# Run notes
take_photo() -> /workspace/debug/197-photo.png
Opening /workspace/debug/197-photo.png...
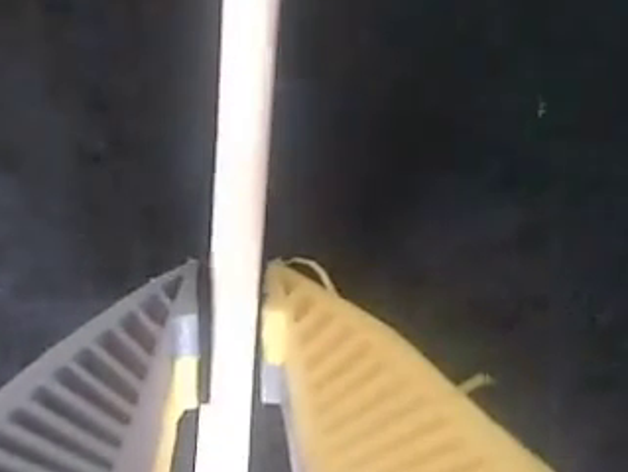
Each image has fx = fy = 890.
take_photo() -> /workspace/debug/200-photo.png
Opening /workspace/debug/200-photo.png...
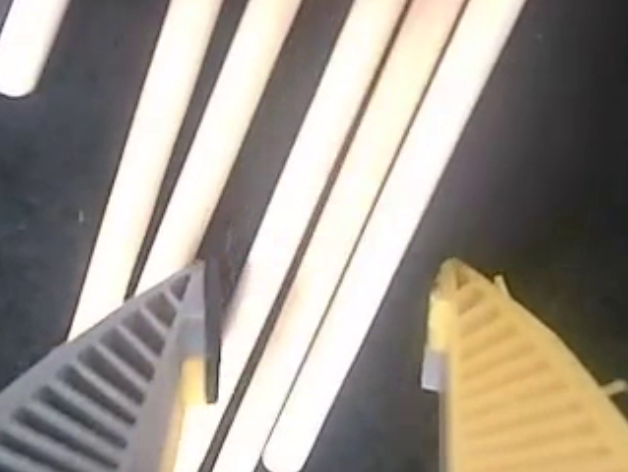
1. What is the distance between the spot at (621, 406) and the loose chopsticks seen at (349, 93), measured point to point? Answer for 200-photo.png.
Roughly 6.1 cm in a straight line.
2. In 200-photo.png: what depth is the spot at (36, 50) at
Around 11.2 cm.
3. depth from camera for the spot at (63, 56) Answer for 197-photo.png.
That's 11.9 cm.
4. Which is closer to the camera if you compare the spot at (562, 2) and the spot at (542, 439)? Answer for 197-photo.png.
The spot at (562, 2) is closer.
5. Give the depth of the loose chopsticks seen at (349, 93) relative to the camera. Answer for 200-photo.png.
Around 11.4 cm.
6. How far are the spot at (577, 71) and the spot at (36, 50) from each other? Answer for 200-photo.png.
roughly 6.9 cm
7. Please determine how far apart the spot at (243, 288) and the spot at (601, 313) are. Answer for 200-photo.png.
About 5.0 cm, straight-line.
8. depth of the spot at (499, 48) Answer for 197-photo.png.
I'd estimate 11.6 cm.
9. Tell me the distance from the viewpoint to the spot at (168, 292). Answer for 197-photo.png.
About 12.4 cm.
